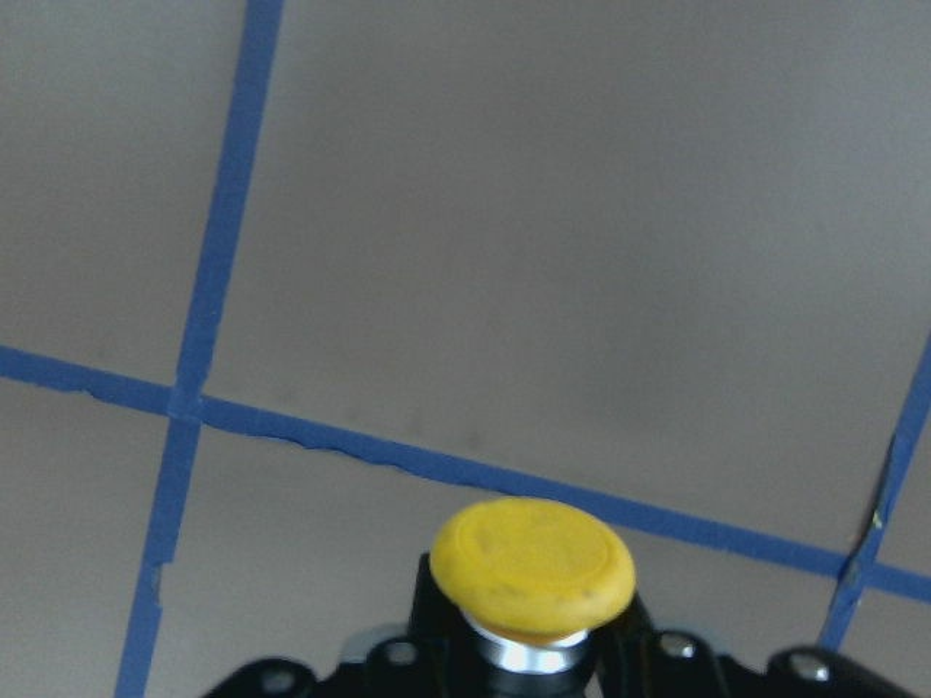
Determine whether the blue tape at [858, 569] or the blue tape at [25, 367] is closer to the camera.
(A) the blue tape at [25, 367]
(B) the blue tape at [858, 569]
A

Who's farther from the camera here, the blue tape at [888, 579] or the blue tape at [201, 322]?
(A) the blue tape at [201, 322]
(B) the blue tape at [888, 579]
B

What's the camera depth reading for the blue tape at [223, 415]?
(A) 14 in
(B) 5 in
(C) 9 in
C

